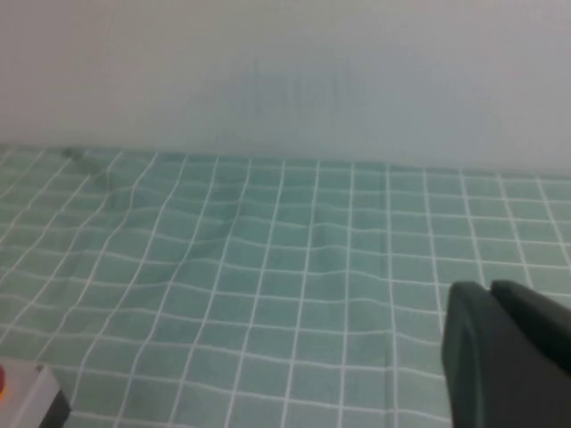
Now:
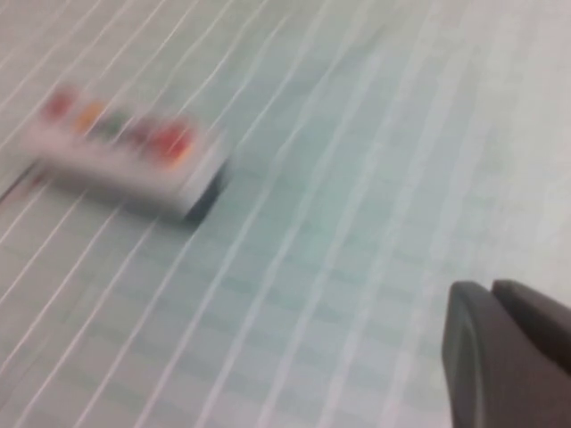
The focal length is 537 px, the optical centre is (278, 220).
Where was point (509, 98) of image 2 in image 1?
[375, 267]
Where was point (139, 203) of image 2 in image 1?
out of view
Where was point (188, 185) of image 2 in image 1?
out of view
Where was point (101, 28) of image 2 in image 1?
out of view
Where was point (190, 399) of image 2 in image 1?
out of view
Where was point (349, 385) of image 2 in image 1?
out of view
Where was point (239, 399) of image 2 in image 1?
out of view
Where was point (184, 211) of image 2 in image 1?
out of view
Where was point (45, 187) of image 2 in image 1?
out of view
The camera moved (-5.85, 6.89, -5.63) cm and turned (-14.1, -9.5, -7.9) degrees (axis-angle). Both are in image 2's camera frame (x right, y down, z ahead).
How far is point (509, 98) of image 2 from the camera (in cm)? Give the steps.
Same point in image 1: (375, 267)
Lens distortion: small
With the camera's turn undone = (375, 267) rotated by (14.1, 9.5, 7.9) degrees = (473, 153)
Parallax in y = 153 - 98 = 55 px
Pixels from centre = 153 - 220 = -67 px
Depth = (focal length * move down - pixels from centre * move ahead) / parallax = (537 * 6.89 - (-67) * (-5.63)) / 55 = (3699.93 - 377.21) / 55 = 3322.72 / 55 = 60.4 cm
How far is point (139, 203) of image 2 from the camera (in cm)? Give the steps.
Same point in image 1: out of view, so can't triangulate
Estimated depth: about 57.3 cm
